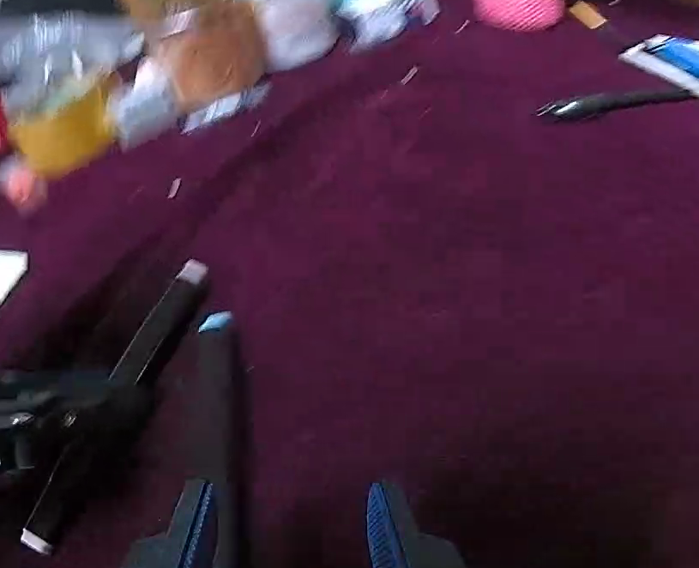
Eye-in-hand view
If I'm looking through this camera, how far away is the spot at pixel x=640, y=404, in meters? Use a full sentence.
Measured from the camera, the spot at pixel x=640, y=404 is 0.170 meters away.

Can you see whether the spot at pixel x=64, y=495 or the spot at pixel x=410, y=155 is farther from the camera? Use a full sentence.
Between the spot at pixel x=64, y=495 and the spot at pixel x=410, y=155, the greater distance from the camera belongs to the spot at pixel x=410, y=155.

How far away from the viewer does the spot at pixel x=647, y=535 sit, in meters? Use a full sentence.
From the lens, the spot at pixel x=647, y=535 is about 0.137 meters away.

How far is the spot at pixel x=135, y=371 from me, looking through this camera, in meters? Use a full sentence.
The spot at pixel x=135, y=371 lies at roughly 0.207 meters from the camera.

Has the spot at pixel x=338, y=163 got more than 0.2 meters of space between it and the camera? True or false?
true

